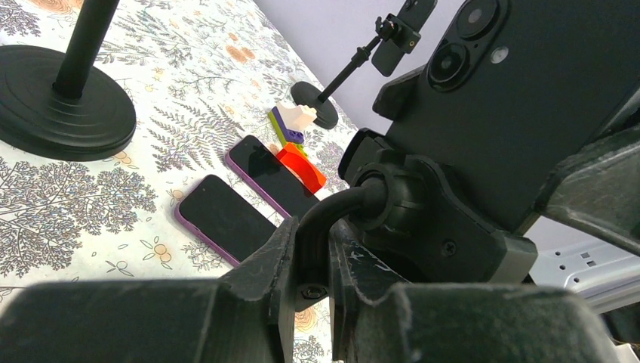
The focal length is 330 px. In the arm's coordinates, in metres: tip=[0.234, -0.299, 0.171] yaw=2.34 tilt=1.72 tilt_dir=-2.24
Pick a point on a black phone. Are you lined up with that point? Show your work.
Black phone: pixel (527, 86)
Where the gripper would land if it went straight down: (316, 225)
Error right in the picture ≈ 0.004 m
Error up in the picture ≈ -0.009 m (measured in the arm's xy plane; from this camera angle, the point appears above the landing spot)
Picture right, in the arm's axes = (cos(yaw), sin(yaw)) = (cos(2.34), sin(2.34)) = (-0.696, 0.718)
Picture up, in the arm's axes = (-sin(yaw), cos(yaw)) = (-0.718, -0.696)
Move = error right · picture right + error up · picture up = 0.004 · (-0.696, 0.718) + (-0.009) · (-0.718, -0.696) = (0.004, 0.009) m
Goal = tip + move = (0.234, -0.299) + (0.004, 0.009) = (0.238, -0.290) m
Distance to move = √(0.004² + 0.009²) = 0.010 m
Lined up (within 0.02 m)? 0.010 < 0.02, so yes
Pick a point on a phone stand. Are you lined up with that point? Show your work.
Phone stand: pixel (67, 113)
Where the gripper would land if it went straight down: (316, 225)
Error right in the picture ≈ -0.147 m
Error up in the picture ≈ 0.131 m
Picture right, in the arm's axes = (cos(yaw), sin(yaw)) = (cos(2.34), sin(2.34)) = (-0.696, 0.718)
Picture up, in the arm's axes = (-sin(yaw), cos(yaw)) = (-0.718, -0.696)
Move = error right · picture right + error up · picture up = -0.147 · (-0.696, 0.718) + 0.131 · (-0.718, -0.696) = (0.008, -0.197) m
Goal = tip + move = (0.234, -0.299) + (0.008, -0.197) = (0.242, -0.496) m
Distance to move = √(0.008² + (-0.197)²) = 0.197 m
Lined up (within 0.02 m)? 0.197 ≥ 0.02, so no
